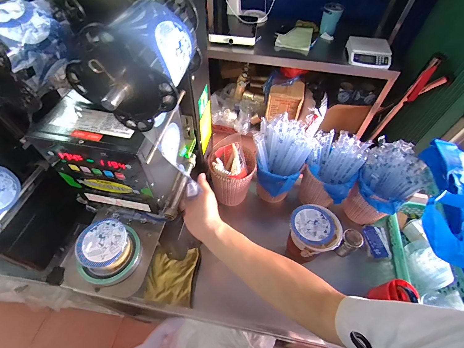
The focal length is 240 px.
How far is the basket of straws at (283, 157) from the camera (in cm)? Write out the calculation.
Edge pixels: (296, 120), (260, 197)
Real size ≈ 25.5 cm
Size in pixels = √((296 − 260)² + (197 − 120)²) = 85 px
Distance = focal length × real size ÷ size in pixels = 240 × 25.5 ÷ 85 = 72.0 cm
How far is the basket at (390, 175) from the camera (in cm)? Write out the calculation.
Edge pixels: (403, 140), (360, 224)
Real size ≈ 27.3 cm
Size in pixels = √((403 − 360)² + (224 − 140)²) = 94 px
Distance = focal length × real size ÷ size in pixels = 240 × 27.3 ÷ 94 = 69.7 cm
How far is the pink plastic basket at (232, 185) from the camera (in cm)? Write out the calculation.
Edge pixels: (230, 145), (230, 206)
Real size ≈ 18.8 cm
Size in pixels = 206 − 145 = 61 px
Distance = focal length × real size ÷ size in pixels = 240 × 18.8 ÷ 61 = 74.0 cm
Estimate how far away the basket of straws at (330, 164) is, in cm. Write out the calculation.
Edge pixels: (346, 130), (317, 205)
Real size ≈ 23.9 cm
Size in pixels = √((346 − 317)² + (205 − 130)²) = 80 px
Distance = focal length × real size ÷ size in pixels = 240 × 23.9 ÷ 80 = 71.7 cm
